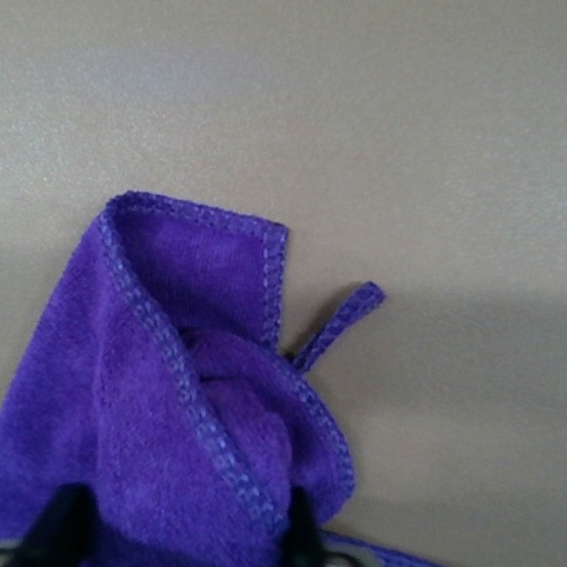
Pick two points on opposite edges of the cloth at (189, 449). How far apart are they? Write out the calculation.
Real size ~ 9.6 cm
Edges: (20, 366), (328, 517)
Apparent size = sqrt((328 - 20)**2 + (517 - 366)**2) = 343 px
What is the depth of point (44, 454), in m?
0.148
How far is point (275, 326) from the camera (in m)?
0.152
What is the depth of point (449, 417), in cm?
15.4
